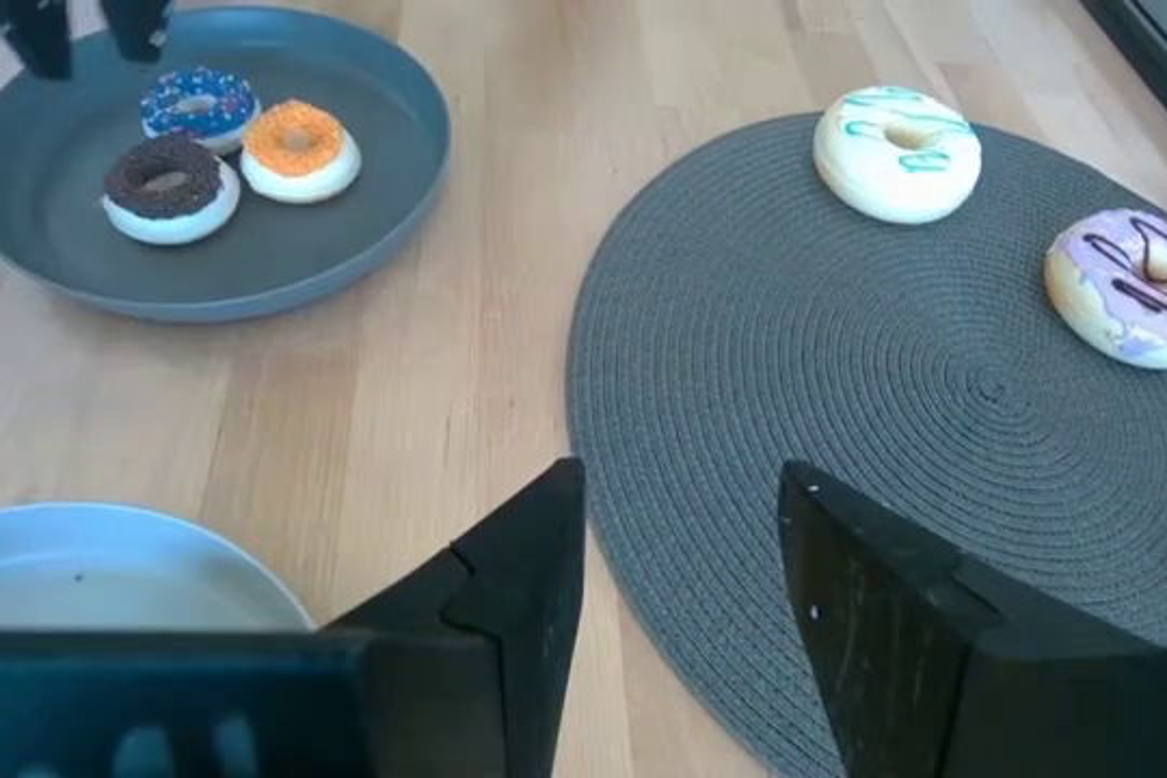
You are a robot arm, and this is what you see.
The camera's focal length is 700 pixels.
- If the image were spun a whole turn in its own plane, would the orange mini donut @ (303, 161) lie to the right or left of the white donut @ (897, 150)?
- Left.
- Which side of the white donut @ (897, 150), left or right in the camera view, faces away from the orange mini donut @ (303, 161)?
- Right.
